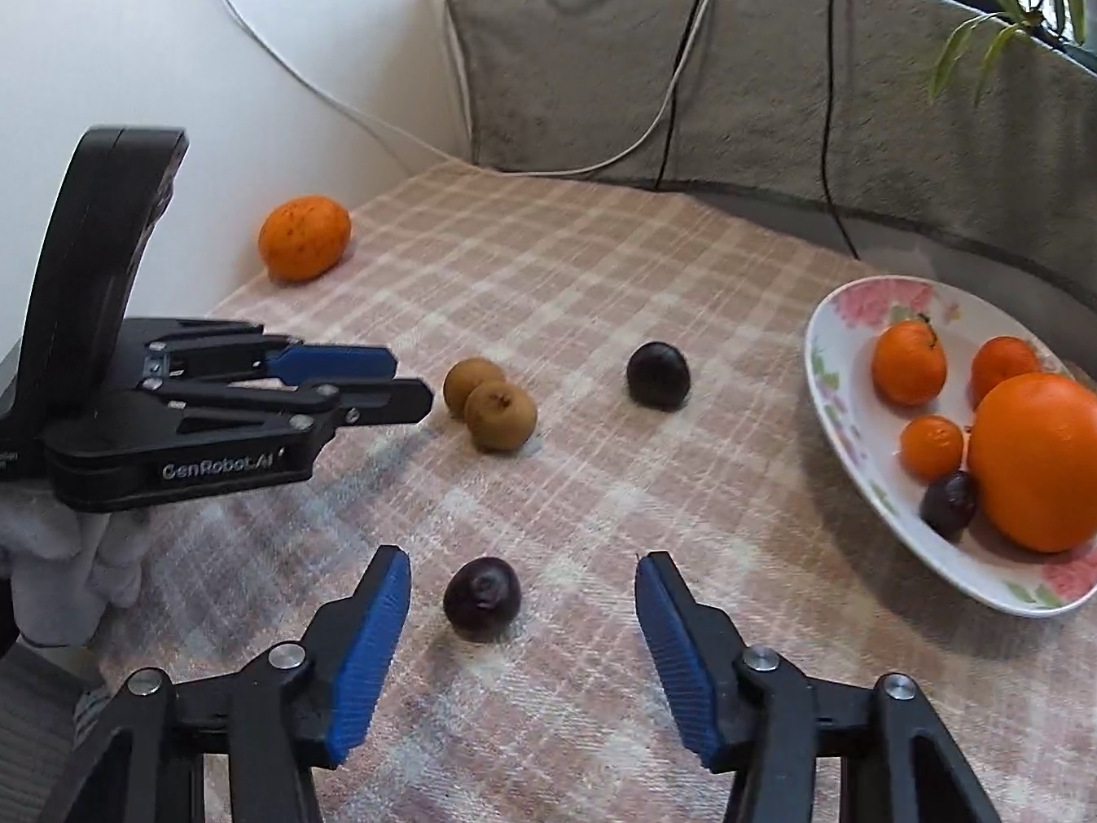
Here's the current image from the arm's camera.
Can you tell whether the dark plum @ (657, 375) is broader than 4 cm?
no
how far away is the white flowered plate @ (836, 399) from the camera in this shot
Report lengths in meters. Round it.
0.16 m
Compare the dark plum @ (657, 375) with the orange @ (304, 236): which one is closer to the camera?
the dark plum
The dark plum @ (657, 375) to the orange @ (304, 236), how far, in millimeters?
264 mm
